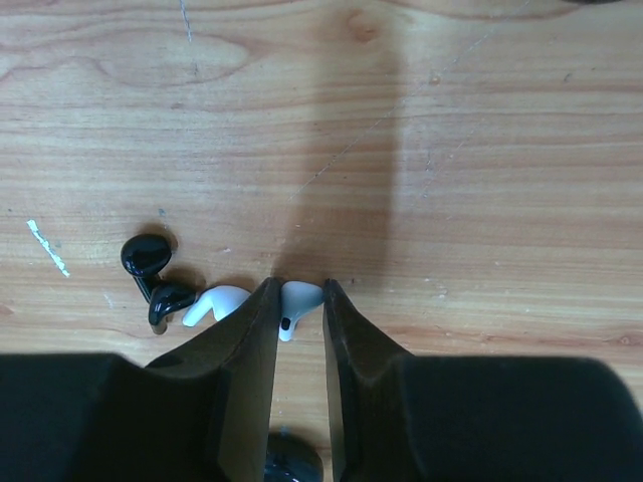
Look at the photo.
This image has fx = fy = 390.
**From the camera, how far is the white bud at (x=294, y=307), in centimetres?**
Its depth is about 15 centimeters.

**Estimate the real-world distance between the white bud at (x=294, y=307) and point (x=202, y=64). (Unit: centimetres)**
About 9 centimeters, straight-line.

**How do point (x=431, y=78) and point (x=585, y=322) compare, which is closer to the camera?**
Point (x=431, y=78) is the nearer one.

**point (x=315, y=91) further from lens than point (x=411, y=286)**
nope

**From the camera, how far is point (x=470, y=180), in centimetres?**
It's 12 centimeters away.

**Taking depth into account, what's the distance between point (x=418, y=283) and point (x=315, y=91), in centimetres?**
approx 8 centimeters

**Determine the distance from point (x=585, y=322) to point (x=470, y=180). (Unit: centimetres)**
About 8 centimeters apart.

